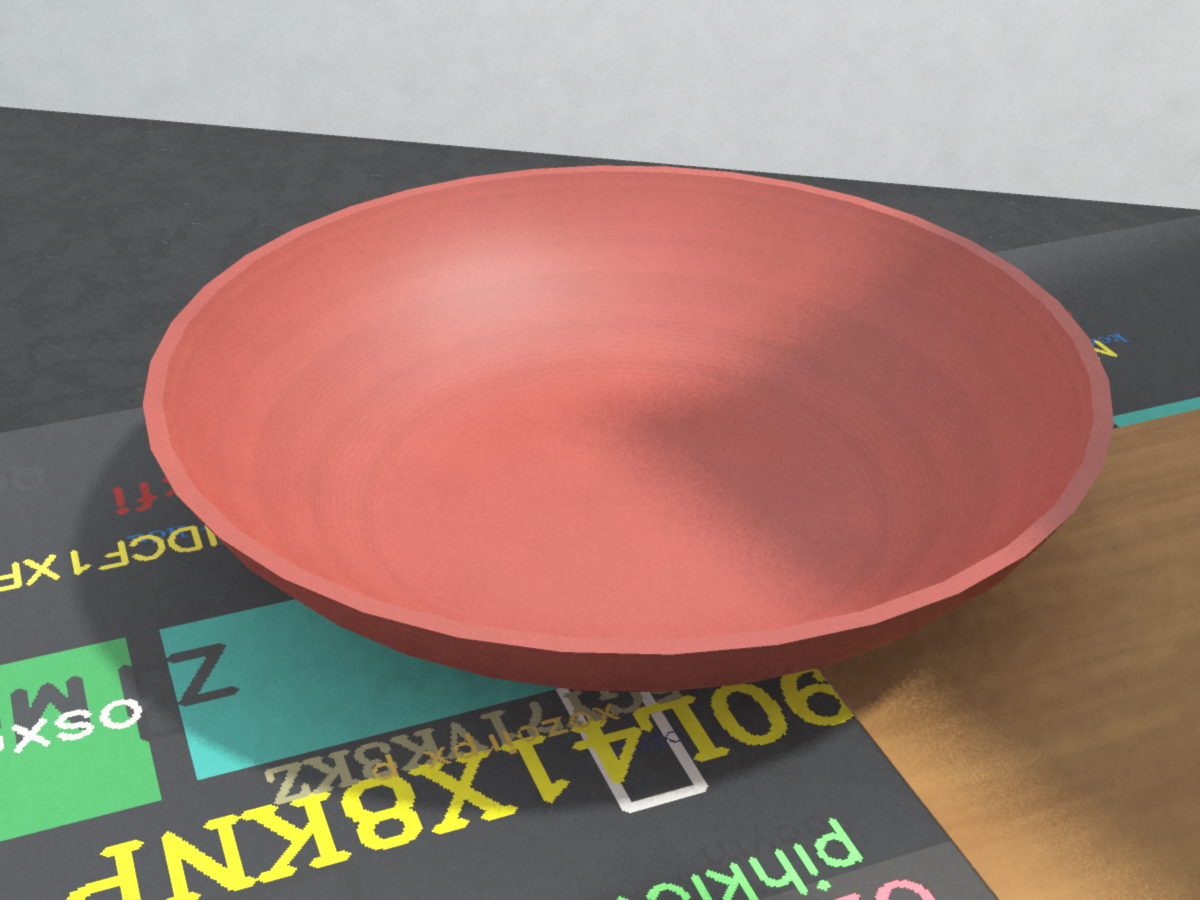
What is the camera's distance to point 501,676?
0.221 meters

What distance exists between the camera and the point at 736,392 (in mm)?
320

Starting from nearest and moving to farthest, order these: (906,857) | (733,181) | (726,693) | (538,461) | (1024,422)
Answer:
(906,857)
(726,693)
(1024,422)
(538,461)
(733,181)

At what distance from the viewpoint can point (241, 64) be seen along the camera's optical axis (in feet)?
8.812

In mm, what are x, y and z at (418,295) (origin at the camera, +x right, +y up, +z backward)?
(-36, 31, -324)

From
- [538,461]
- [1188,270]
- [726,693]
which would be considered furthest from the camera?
[1188,270]

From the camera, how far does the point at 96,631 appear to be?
0.264 m

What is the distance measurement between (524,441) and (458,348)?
29 millimetres

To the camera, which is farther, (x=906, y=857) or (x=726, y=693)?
(x=726, y=693)

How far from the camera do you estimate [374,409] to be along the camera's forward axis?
1.002ft

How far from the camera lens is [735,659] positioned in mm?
210

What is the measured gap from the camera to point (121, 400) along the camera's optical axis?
1.989 meters

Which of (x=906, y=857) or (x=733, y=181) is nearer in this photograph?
(x=906, y=857)

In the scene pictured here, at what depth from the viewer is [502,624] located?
0.848 ft

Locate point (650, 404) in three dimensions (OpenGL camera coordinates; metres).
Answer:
(0.010, 0.009, -0.316)

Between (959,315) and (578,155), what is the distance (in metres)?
2.390

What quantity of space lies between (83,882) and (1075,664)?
0.152 meters

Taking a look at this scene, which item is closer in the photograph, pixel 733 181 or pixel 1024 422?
pixel 1024 422

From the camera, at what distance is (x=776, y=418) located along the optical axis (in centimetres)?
31.2

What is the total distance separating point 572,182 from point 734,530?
0.094 meters

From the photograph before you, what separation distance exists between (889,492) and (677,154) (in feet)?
7.792

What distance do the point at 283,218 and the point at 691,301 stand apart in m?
2.188

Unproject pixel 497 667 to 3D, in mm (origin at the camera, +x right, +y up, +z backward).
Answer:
(-14, -29, -215)
